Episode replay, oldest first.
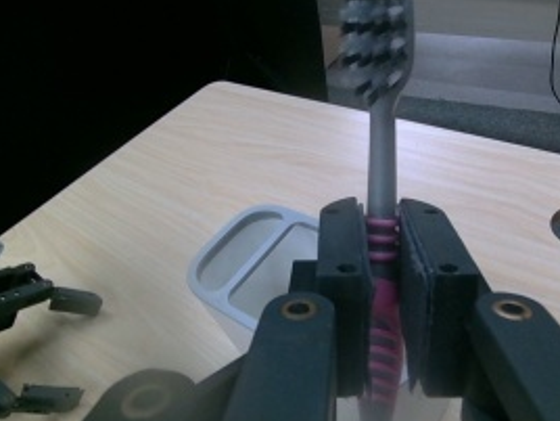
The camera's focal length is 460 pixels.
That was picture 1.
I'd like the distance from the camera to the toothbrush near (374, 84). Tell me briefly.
Maybe 92 millimetres.

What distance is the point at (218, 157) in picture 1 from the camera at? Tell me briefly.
The point at (218, 157) in picture 1 sits about 566 millimetres away.

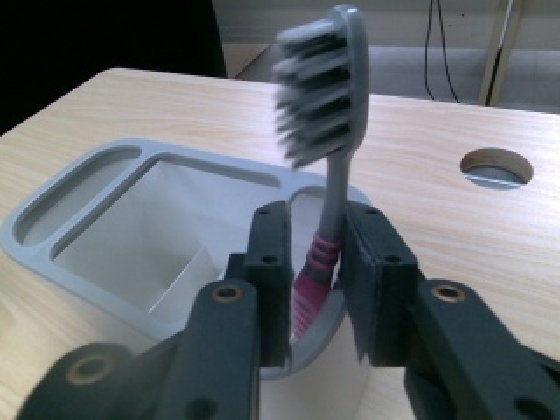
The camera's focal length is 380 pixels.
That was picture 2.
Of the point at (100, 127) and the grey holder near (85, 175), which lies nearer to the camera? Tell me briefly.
The grey holder near (85, 175) is nearer.

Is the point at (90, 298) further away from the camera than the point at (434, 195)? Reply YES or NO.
NO.

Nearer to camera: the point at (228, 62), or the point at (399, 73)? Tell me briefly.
Looks like the point at (399, 73).

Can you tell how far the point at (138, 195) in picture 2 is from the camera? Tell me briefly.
The point at (138, 195) in picture 2 sits about 183 millimetres away.

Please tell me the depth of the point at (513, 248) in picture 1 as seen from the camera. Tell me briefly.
355 millimetres, roughly.

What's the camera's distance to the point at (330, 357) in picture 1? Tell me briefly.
Roughly 61 millimetres.

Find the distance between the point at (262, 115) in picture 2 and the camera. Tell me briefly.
Its depth is about 408 millimetres.

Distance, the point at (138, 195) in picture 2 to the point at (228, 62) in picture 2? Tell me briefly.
Best guess: 1969 millimetres.

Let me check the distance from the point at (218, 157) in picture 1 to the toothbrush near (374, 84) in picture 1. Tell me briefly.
Estimated: 485 millimetres.

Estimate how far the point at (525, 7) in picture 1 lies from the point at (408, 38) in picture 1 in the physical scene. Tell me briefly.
Roughly 1503 millimetres.

